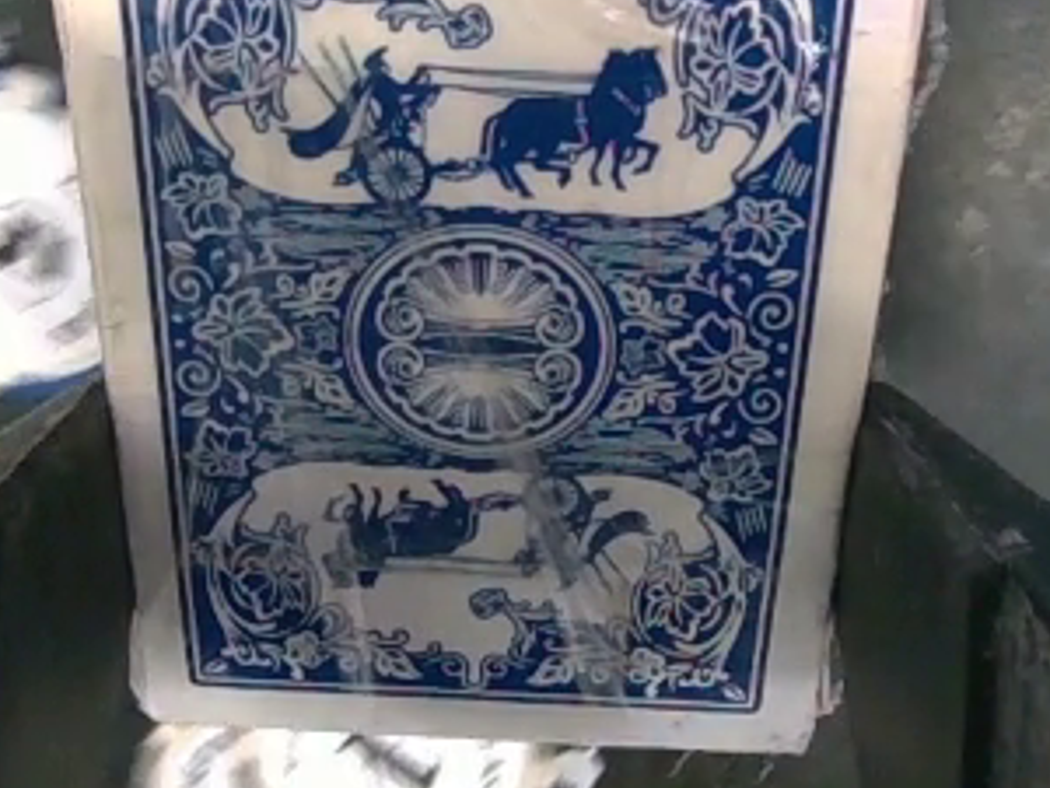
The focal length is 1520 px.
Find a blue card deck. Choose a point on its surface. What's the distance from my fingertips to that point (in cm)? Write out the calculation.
Where the fingertips would meet: at (485, 413), depth ≈ 14.9 cm
Blue card deck: at (495, 5), depth ≈ 11.2 cm
Forward = object depth − fingertip depth = 11.2 − 14.9 = -3.7 cm
Right of the fingertips ≈ 0.3 cm
Down from the fingertips ≈ -3.4 cm
Straight-line distance = √(forward² + right² + down²) = √((-3.7)² + 0.3² + (-3.4)²) = 5.0 cm
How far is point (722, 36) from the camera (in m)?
0.11
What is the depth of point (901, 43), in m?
0.11
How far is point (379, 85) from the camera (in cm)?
11.5
